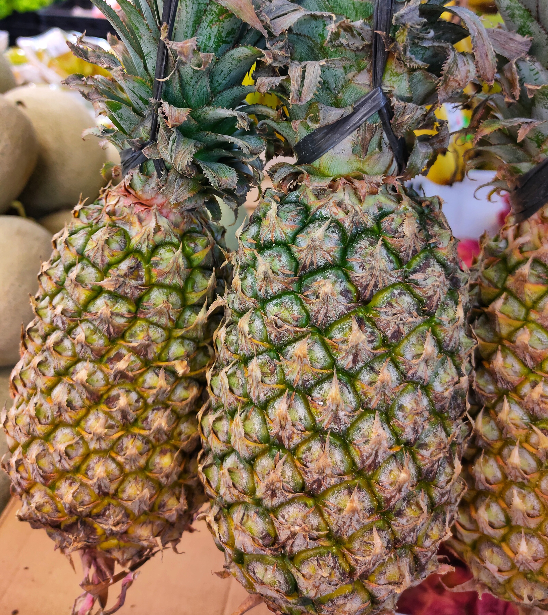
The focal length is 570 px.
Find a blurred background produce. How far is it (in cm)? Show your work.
Position in the image: (59, 149)
Edge pixels: (48, 85), (67, 206)
Apparent size = sqrt((67 - 48)**2 + (206 - 85)**2) = 122 px
Real size ~ 13.2 cm
Distance from the camera = focal length * real size / apparent size = 570 * 13.2 / 122 = 61.7 cm
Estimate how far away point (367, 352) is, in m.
0.288
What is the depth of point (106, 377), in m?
0.344
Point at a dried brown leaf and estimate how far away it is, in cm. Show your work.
Position in the image: (478, 44)
Edge pixels: (463, 7), (494, 81)
Apparent size = sqrt((494 - 463)**2 + (81 - 7)**2) = 80 px
Real size ~ 4.1 cm
Distance from the camera = focal length * real size / apparent size = 570 * 4.1 / 80 = 29.2 cm
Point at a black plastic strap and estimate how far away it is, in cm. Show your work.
Position in the image: (338, 129)
Edge pixels: (296, 159), (383, 95)
Apparent size = sqrt((383 - 296)**2 + (159 - 95)**2) = 108 px
Real size ~ 5.7 cm
Distance from the camera = focal length * real size / apparent size = 570 * 5.7 / 108 = 30.1 cm
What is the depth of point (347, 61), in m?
0.299
